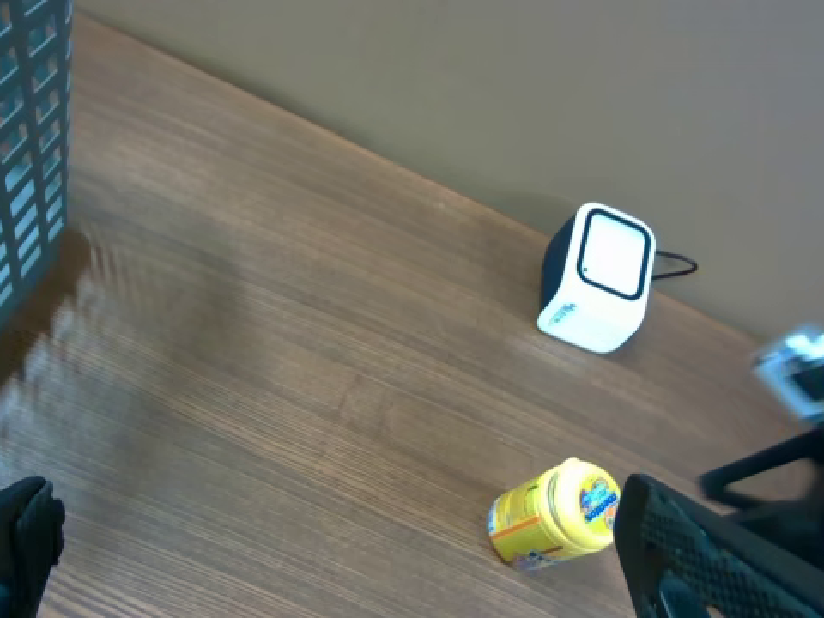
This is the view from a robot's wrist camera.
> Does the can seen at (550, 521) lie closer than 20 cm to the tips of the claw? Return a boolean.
false
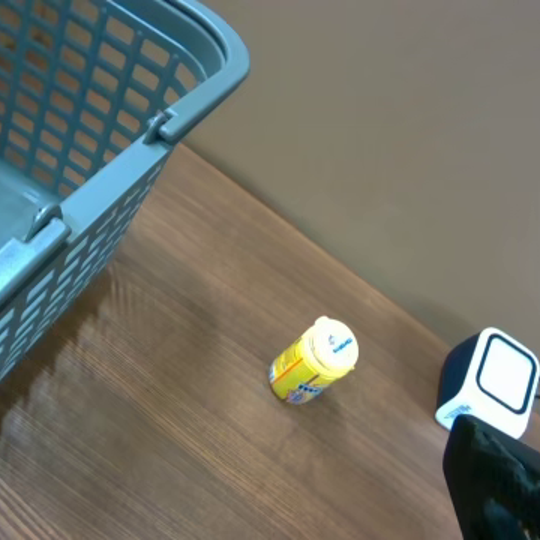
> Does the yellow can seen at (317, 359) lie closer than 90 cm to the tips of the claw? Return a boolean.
true
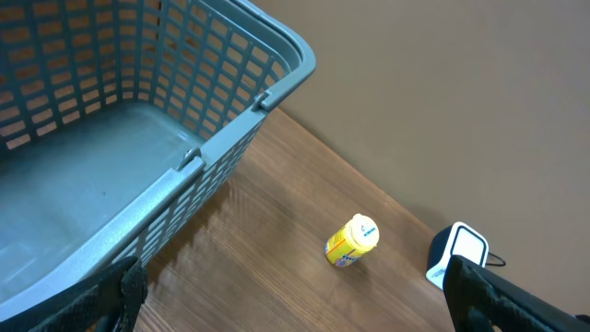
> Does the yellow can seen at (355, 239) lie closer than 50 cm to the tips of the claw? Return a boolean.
true
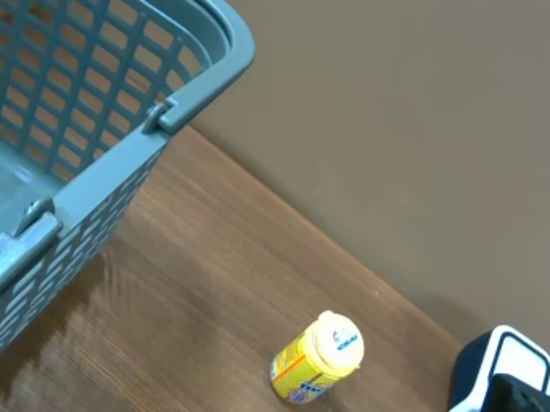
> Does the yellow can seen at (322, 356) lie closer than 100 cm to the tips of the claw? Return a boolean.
true
